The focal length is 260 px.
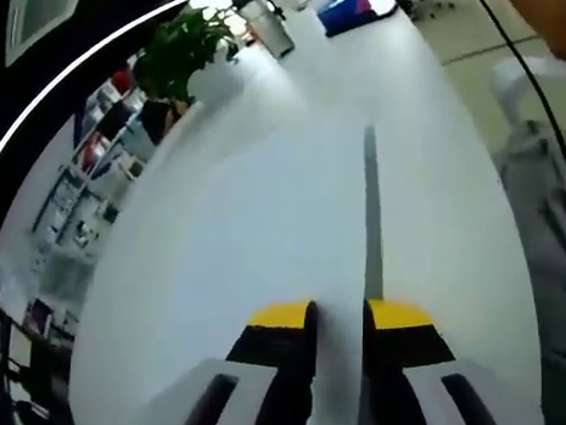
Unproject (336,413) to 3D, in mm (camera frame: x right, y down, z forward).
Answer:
(21, 105, 102)

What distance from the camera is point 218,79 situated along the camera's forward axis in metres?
0.664

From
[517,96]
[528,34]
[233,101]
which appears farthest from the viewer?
[528,34]

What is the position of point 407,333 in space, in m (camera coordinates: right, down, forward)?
(0.041, 0.044, 0.076)

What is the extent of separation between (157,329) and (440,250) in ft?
0.975

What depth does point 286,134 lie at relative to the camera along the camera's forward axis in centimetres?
29.8

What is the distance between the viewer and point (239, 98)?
60.0 centimetres

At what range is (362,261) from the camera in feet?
0.476

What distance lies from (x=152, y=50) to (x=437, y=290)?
2.637 ft

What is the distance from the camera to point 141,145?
2.651 m

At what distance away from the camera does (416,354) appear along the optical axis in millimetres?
64

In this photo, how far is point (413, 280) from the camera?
0.118 m

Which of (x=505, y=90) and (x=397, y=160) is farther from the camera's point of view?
(x=505, y=90)

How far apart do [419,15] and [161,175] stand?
10.941ft

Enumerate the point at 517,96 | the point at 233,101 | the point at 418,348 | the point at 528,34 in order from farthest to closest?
the point at 528,34 > the point at 233,101 > the point at 517,96 > the point at 418,348

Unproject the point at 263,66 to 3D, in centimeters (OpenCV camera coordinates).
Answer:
(-7.5, -42.8, 68.0)

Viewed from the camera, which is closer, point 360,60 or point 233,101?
point 360,60

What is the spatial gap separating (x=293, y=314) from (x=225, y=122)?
19.67 inches

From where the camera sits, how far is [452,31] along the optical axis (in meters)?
1.554

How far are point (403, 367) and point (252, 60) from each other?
3.635ft

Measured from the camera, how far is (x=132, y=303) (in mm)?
355

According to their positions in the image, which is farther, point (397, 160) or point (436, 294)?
point (397, 160)

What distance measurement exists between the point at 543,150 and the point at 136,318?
52.1 centimetres
